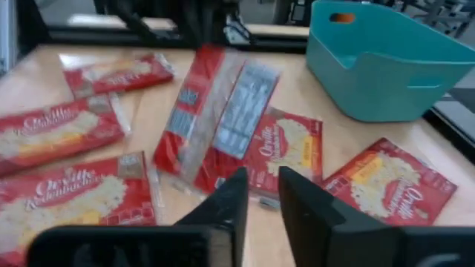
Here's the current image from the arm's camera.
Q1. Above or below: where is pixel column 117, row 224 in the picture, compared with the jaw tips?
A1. Below

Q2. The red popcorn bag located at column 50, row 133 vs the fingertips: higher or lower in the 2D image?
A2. Higher

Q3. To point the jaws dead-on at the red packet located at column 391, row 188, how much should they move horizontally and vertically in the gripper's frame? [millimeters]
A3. Right: 174 mm / down: 106 mm

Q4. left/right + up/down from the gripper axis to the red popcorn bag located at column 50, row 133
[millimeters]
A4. Left: 249 mm / down: 48 mm

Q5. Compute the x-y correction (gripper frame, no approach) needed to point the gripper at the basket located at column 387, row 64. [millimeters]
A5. Right: 183 mm / up: 33 mm

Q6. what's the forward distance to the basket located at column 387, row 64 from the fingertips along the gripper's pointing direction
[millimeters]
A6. About 228 mm

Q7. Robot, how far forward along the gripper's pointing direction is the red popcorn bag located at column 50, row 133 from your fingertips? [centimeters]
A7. About 18.4 cm

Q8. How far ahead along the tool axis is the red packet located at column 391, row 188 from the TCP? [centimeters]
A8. About 15.2 cm

